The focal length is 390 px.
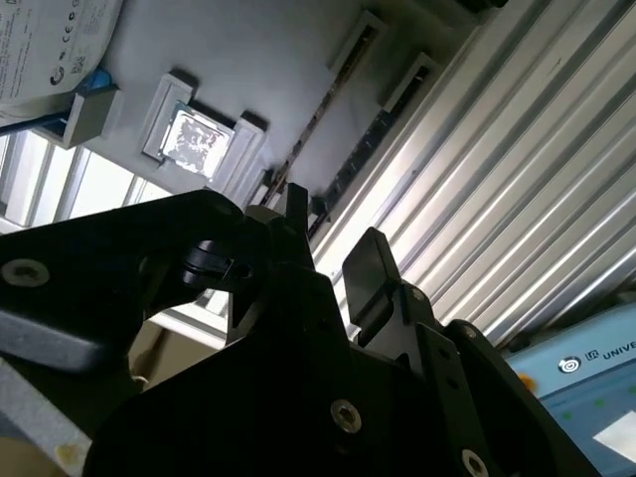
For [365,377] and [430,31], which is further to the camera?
[430,31]

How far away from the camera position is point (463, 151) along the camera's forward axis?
26.0 centimetres

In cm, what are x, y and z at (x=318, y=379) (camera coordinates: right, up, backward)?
(0.0, -2.4, -6.6)

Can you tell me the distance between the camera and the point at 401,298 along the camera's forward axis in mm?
112

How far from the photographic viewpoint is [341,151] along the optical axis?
0.826 feet

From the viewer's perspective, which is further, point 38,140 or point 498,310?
point 498,310

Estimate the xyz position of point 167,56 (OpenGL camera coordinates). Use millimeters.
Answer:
(-87, 105, -226)

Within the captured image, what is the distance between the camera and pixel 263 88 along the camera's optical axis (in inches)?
9.23

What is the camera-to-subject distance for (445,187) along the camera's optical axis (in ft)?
0.892

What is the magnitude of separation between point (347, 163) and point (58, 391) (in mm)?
216

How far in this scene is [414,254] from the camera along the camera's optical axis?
0.297 m

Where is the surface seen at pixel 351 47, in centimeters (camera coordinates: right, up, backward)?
(1.8, 10.0, -20.4)

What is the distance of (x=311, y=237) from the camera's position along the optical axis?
256 mm

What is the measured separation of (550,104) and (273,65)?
17.4cm

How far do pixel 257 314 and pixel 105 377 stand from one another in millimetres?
37

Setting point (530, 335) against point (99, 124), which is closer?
point (99, 124)

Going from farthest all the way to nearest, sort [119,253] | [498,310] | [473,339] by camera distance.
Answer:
[498,310]
[473,339]
[119,253]

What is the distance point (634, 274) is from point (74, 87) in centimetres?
40.8

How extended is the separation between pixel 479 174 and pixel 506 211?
0.037 meters

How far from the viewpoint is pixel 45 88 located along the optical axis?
0.615 feet

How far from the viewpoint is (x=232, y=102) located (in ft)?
0.781

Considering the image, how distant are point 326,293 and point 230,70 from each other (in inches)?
7.33

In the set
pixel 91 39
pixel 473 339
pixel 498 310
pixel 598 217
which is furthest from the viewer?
pixel 498 310
